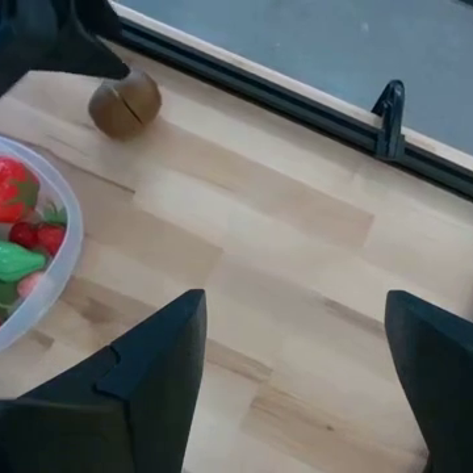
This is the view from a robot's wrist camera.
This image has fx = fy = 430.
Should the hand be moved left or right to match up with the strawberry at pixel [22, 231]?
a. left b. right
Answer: a. left
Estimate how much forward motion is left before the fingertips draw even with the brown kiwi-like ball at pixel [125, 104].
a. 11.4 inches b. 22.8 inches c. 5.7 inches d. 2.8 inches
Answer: a. 11.4 inches
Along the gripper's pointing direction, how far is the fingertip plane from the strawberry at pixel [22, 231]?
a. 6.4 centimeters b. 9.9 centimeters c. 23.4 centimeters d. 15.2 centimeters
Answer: c. 23.4 centimeters
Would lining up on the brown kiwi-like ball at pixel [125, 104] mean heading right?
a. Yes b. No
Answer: b. No
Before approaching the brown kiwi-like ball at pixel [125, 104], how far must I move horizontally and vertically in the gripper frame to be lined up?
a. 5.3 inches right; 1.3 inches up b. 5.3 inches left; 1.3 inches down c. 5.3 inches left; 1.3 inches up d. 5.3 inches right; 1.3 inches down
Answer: c. 5.3 inches left; 1.3 inches up
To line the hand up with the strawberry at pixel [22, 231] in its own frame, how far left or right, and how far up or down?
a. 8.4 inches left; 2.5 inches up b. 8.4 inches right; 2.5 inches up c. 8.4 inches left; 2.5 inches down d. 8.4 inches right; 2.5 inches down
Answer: c. 8.4 inches left; 2.5 inches down
